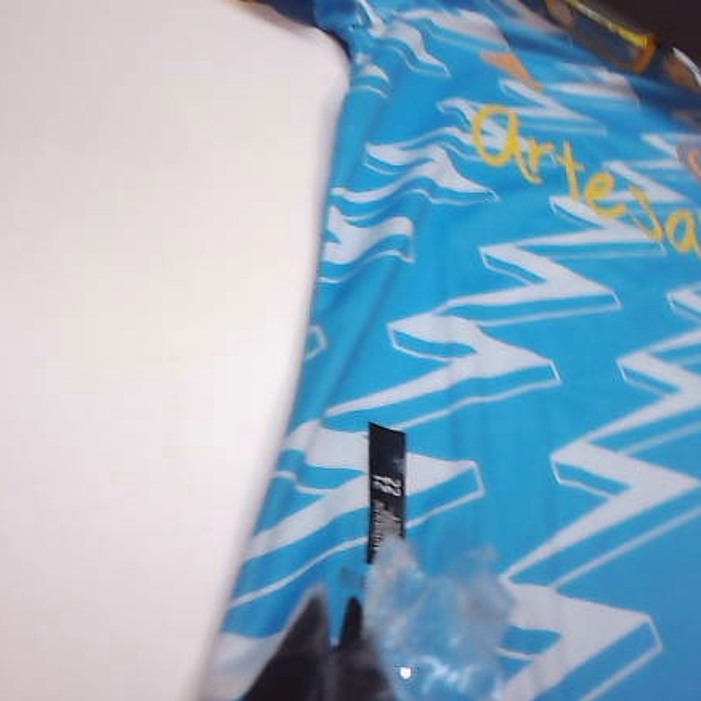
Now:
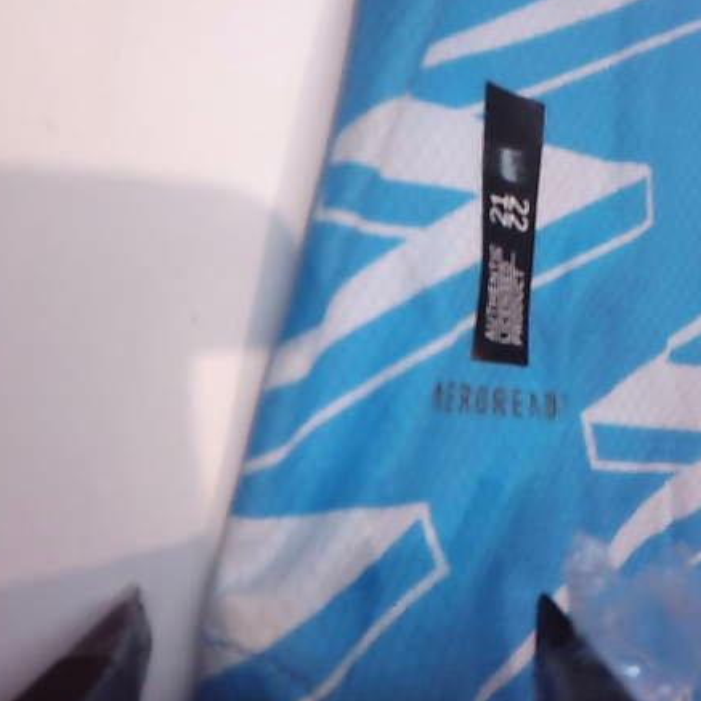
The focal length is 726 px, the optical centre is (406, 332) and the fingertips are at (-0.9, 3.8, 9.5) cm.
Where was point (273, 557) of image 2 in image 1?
[242, 655]
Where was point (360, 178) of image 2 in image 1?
[295, 457]
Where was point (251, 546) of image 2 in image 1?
[230, 647]
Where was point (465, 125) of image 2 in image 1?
[357, 441]
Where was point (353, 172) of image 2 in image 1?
[291, 454]
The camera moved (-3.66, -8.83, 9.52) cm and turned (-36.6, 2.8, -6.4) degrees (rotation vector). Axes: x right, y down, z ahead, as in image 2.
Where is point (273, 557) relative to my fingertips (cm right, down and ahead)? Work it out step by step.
Match in image 1: (242, 655)
Lens distortion: small
Corrected for the turn = (242, 655) rotated by (36.6, -2.8, 6.4) degrees = (206, 150)
Parallax in y = 150 - 557 = -407 px
Pixels from centre = 150 - 332 = -182 px
Depth = (focal length * move down - pixels from centre * move ahead) / parallax = (726 * (-8.83) - (-182) * 9.52) / (-407) = (-6410.58 - (-1732.64)) / (-407) = -4677.94 / (-407) = 11.5 cm
Right of the camera = (x - centre x) * depth / focal length = (273 - 406) * 11.5 / 726 = -2.1 cm
Down from the camera = (y - centre y) * depth / focal length = (557 - 332) * 11.5 / 726 = 3.6 cm
From the fingertips = (right, down, depth) - fingertips = (-2.1, 3.6, 11.5) - (-0.9, 3.8, 9.5) = (-1.2, -0.2, 2.0) cm
Is that point where the fingertips would close? no
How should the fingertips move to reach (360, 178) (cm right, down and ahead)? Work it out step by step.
Match in image 1: (295, 457)
Lens distortion: small
Corrected for the turn = (295, 457) rotated by (36.6, -2.8, 6.4) degrees = (257, -54)
Parallax in y = -54 - 178 = -232 px
Pixels from centre = -54 - 332 = -386 px
Depth = (focal length * move down - pixels from centre * move ahead) / parallax = (726 * (-8.83) - (-386) * 9.52) / (-232) = (-6410.58 - (-3674.72)) / (-232) = -2735.86 / (-232) = 11.8 cm
Right of the camera = (x - centre x) * depth / focal length = (360 - 406) * 11.8 / 726 = -0.7 cm
Down from the camera = (y - centre y) * depth / focal length = (178 - 332) * 11.8 / 726 = -2.5 cm
From the fingertips = (right, down, depth) - fingertips = (-0.7, -2.5, 11.8) - (-0.9, 3.8, 9.5) = (0.2, -6.3, 2.3) cm
Is that point where the fingertips would close? no
